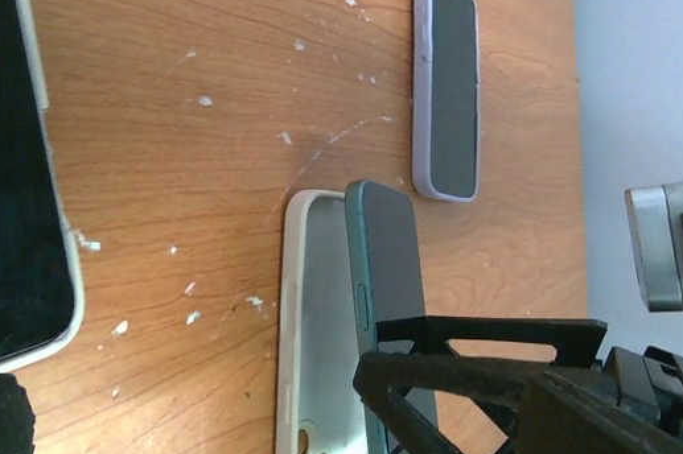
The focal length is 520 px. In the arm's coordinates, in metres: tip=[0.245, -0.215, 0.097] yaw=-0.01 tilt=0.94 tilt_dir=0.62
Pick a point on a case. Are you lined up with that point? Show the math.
Case: at (309, 347)
Spot straight below the gripper: (71, 351)
Error right in the picture ≈ 0.120 m
Error up in the picture ≈ -0.016 m
Picture right, in the arm's axes = (cos(yaw), sin(yaw)) = (cos(-0.01), sin(-0.01)) = (1.000, -0.010)
Picture up, in the arm's axes = (-sin(yaw), cos(yaw)) = (0.010, 1.000)
Move = error right * picture right + error up * picture up = 0.120 * (1.000, -0.010) + (-0.016) * (0.010, 1.000) = (0.120, -0.017) m
Target = tip + move = (0.245, -0.215) + (0.120, -0.017) = (0.365, -0.232) m
Length of the move = sqrt(0.120^2 + (-0.017)^2) = 0.121 m
Lined up (within 0.02 m)? 0.121 >= 0.02, so no
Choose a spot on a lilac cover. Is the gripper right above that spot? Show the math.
Lilac cover: at (451, 85)
Spot straight below the gripper: (71, 351)
Error right in the picture ≈ 0.255 m
Error up in the picture ≈ 0.138 m
Picture right, in the arm's axes = (cos(yaw), sin(yaw)) = (cos(-0.01), sin(-0.01)) = (1.000, -0.010)
Picture up, in the arm's axes = (-sin(yaw), cos(yaw)) = (0.010, 1.000)
Move = error right * picture right + error up * picture up = 0.255 * (1.000, -0.010) + 0.138 * (0.010, 1.000) = (0.256, 0.135) m
Target = tip + move = (0.245, -0.215) + (0.256, 0.135) = (0.501, -0.080) m
Length of the move = sqrt(0.256^2 + 0.135^2) = 0.289 m
Lined up (within 0.02 m)? 0.289 >= 0.02, so no
